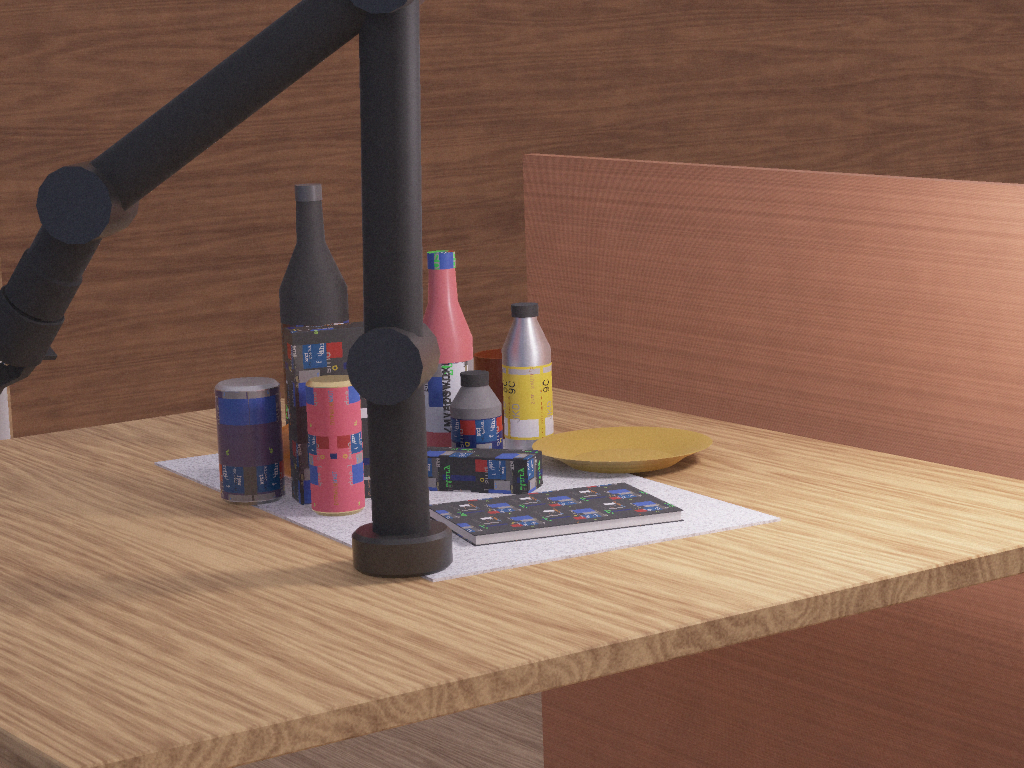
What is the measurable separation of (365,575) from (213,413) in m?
0.885

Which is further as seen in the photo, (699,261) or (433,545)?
(699,261)

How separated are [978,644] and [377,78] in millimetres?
1035

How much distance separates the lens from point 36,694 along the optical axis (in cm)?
176.9

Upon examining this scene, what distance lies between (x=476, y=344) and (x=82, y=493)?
3102mm

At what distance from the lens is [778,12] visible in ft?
19.596

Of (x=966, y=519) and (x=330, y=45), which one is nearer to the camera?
(x=330, y=45)

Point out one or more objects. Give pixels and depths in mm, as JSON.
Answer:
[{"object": "bottle", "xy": [476, 413], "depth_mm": 2446}]

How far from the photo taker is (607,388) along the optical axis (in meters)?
3.120

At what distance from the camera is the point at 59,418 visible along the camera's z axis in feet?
16.299

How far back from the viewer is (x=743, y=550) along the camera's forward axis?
2.134 metres

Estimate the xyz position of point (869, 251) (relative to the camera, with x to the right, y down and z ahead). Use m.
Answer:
(0.407, -0.151, 2.680)

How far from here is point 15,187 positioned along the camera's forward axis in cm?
485.1

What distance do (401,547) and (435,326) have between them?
495 millimetres

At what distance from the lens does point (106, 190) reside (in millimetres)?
2016

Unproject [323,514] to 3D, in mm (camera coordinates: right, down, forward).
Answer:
(-186, 129, 2322)

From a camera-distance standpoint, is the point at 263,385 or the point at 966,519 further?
the point at 263,385

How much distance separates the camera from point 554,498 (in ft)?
7.595
